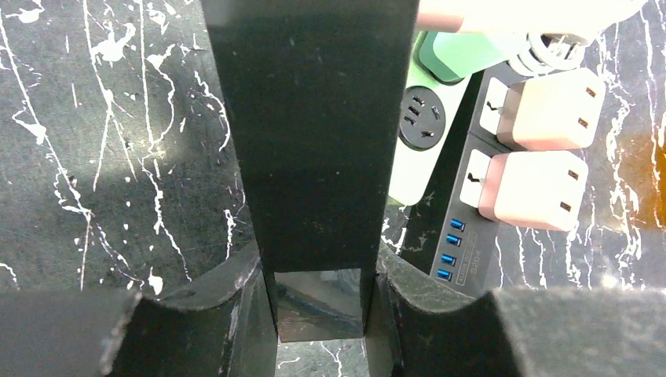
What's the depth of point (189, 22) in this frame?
About 16.5 cm.
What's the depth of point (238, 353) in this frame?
About 7.0 cm.
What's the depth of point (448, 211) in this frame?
About 20.3 cm.
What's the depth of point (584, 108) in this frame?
About 18.2 cm.
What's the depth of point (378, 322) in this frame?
About 8.5 cm.
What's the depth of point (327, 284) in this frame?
About 9.9 cm.
